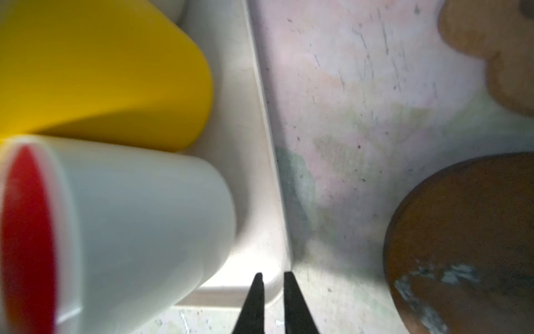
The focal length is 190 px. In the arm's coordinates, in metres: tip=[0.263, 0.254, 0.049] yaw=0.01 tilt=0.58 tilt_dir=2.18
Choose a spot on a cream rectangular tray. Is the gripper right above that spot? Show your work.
Cream rectangular tray: pixel (234, 143)
Where the gripper would land: (287, 254)
Gap right in the picture ≈ -0.042 m
Gap up in the picture ≈ 0.071 m
Picture right, in the arm's axes = (cos(yaw), sin(yaw)) = (cos(0.01), sin(0.01)) = (1.000, 0.010)
Picture up, in the arm's axes = (-sin(yaw), cos(yaw)) = (-0.010, 1.000)
Move = gap right × picture right + gap up × picture up = -0.042 × (1.000, 0.010) + 0.071 × (-0.010, 1.000) = (-0.043, 0.071) m
New position = tip + move = (0.263, 0.254) + (-0.043, 0.071) = (0.220, 0.325) m
Length of the move = √((-0.043)² + 0.071²) = 0.083 m
Lined up (within 0.02 m)? 0.083 ≥ 0.02, so no
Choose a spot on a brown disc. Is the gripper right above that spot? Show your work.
Brown disc: pixel (459, 246)
Where the gripper would land: (287, 254)
Gap right in the picture ≈ 0.088 m
Gap up in the picture ≈ 0.017 m
Picture right, in the arm's axes = (cos(yaw), sin(yaw)) = (cos(0.01), sin(0.01)) = (1.000, 0.010)
Picture up, in the arm's axes = (-sin(yaw), cos(yaw)) = (-0.010, 1.000)
Move = gap right × picture right + gap up × picture up = 0.088 × (1.000, 0.010) + 0.017 × (-0.010, 1.000) = (0.088, 0.018) m
New position = tip + move = (0.263, 0.254) + (0.088, 0.018) = (0.351, 0.272) m
Length of the move = √(0.088² + 0.018²) = 0.090 m
Lined up (within 0.02 m)? 0.090 ≥ 0.02, so no
